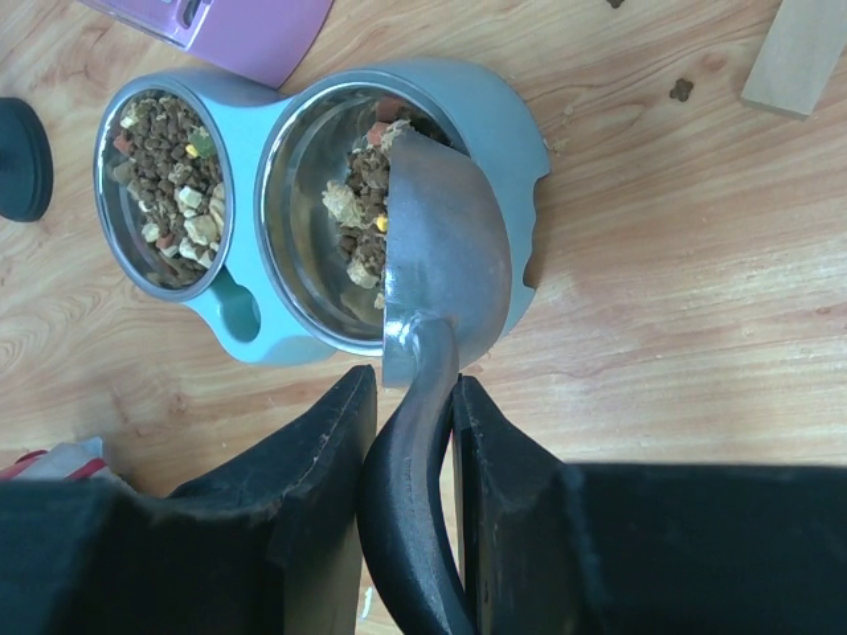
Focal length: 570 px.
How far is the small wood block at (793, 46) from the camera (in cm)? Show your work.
Actual span ≈ 2.4 cm
Opposite edges: (769, 34), (834, 66)
Span in the image = sqrt((834 - 769)^2 + (66 - 34)^2) = 72 px
Depth = focal length * actual span / span in the image = 570 * 2.4 / 72 = 19.0 cm
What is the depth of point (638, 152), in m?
0.252
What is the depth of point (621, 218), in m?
0.261
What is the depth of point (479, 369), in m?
0.313
